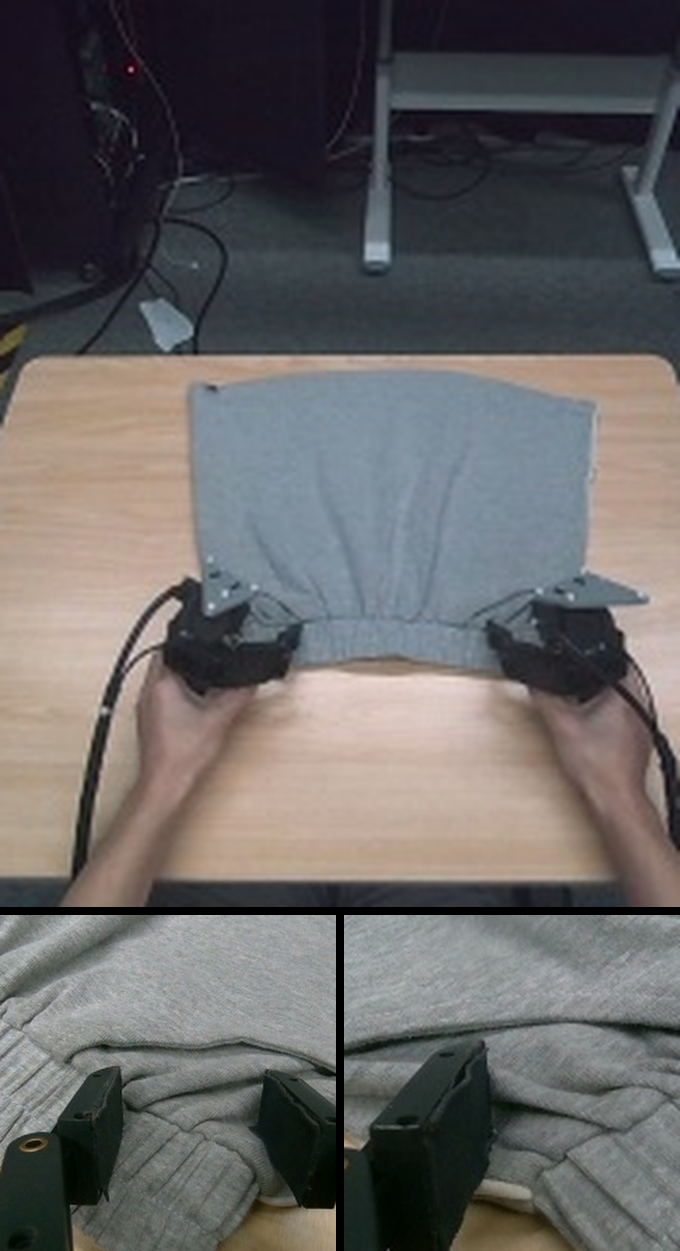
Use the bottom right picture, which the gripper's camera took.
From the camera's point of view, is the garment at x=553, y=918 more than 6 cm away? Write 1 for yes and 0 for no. 1
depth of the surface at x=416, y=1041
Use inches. 4.1 in
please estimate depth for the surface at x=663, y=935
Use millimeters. 110 mm
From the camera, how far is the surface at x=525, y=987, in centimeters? 10.7 cm
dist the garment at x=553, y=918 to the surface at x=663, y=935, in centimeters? 2.8 cm
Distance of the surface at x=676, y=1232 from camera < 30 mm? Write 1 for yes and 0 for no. 0
